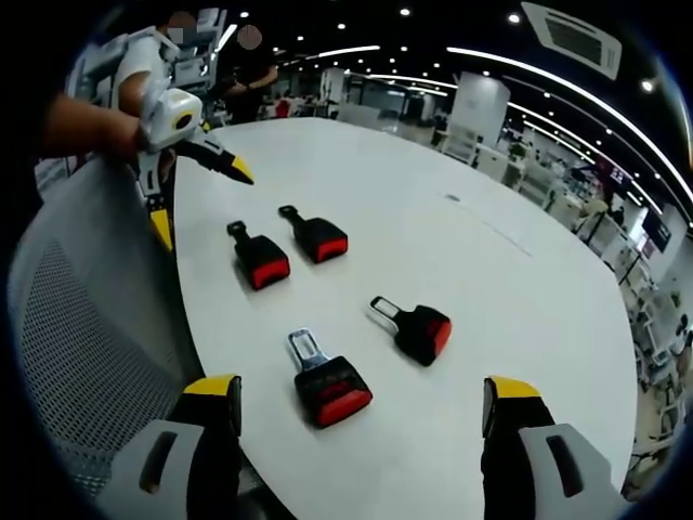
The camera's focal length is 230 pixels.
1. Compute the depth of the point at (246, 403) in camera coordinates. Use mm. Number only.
156
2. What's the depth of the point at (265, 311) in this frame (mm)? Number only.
230
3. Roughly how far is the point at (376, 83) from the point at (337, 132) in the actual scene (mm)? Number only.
5034
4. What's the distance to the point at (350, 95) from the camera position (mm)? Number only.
4526
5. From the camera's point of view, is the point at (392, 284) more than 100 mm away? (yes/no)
yes
